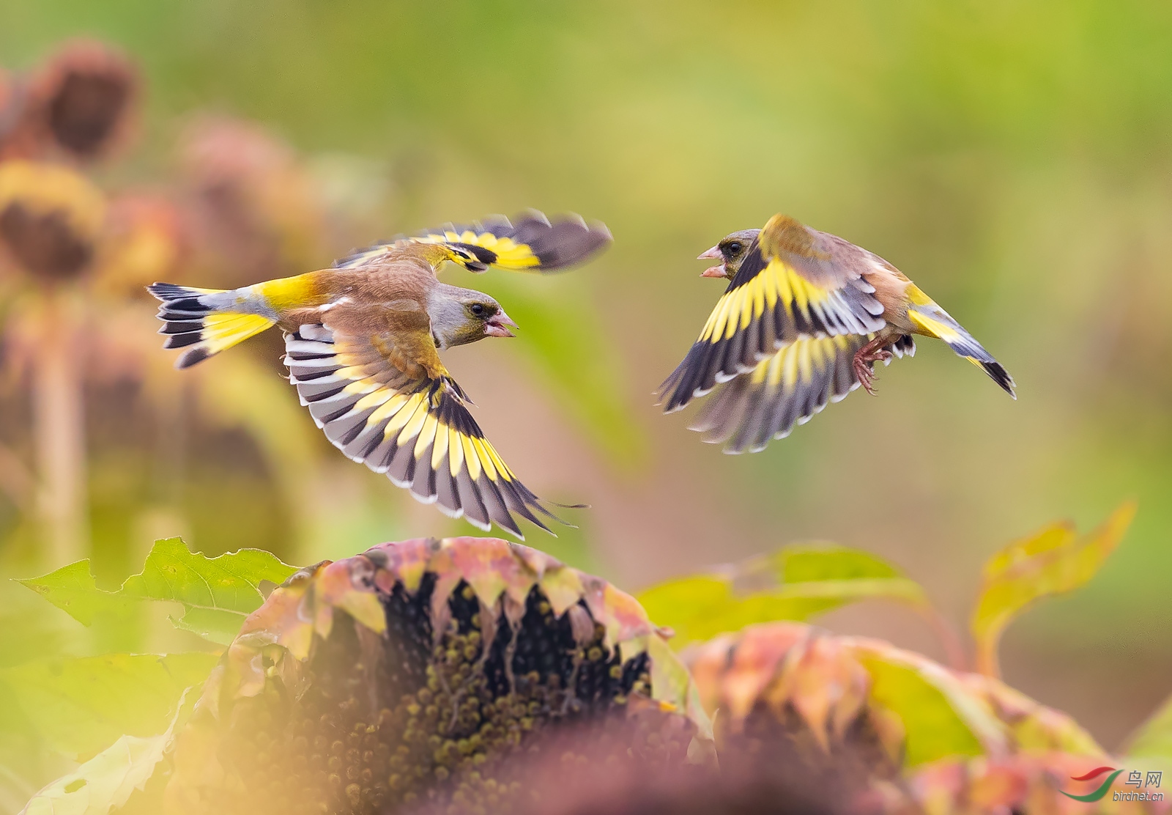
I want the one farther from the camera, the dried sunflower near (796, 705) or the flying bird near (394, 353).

The dried sunflower lies farther out.

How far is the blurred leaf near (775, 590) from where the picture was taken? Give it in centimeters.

Maybe 86.1 cm.

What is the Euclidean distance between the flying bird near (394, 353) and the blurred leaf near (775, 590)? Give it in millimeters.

It comes to 303 mm.

